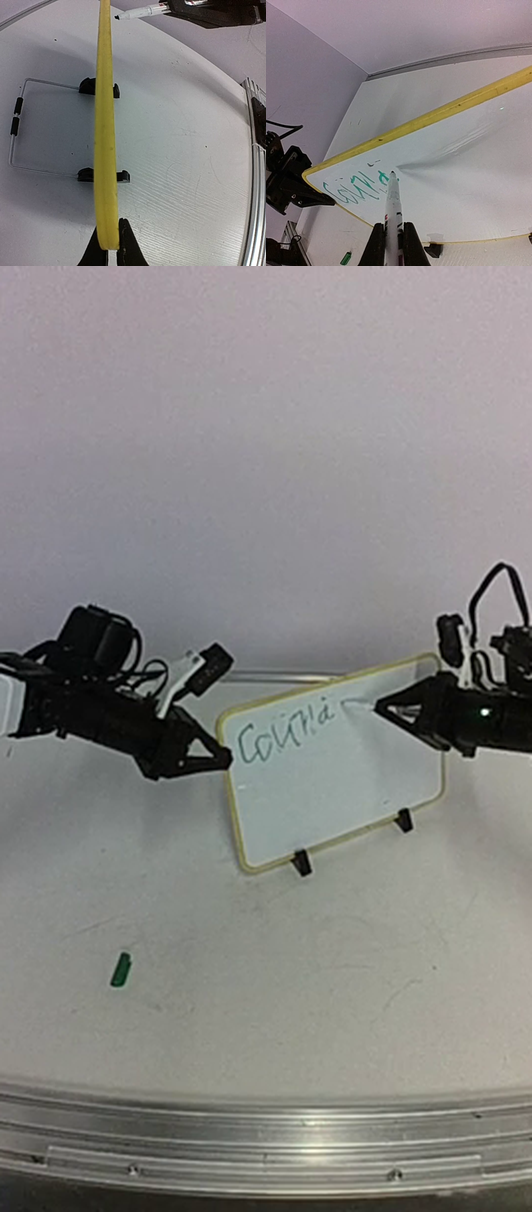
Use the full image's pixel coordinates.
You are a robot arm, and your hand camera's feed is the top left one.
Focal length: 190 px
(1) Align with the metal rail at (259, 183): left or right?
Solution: Right.
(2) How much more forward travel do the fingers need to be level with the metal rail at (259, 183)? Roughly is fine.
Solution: 0.20 meters.
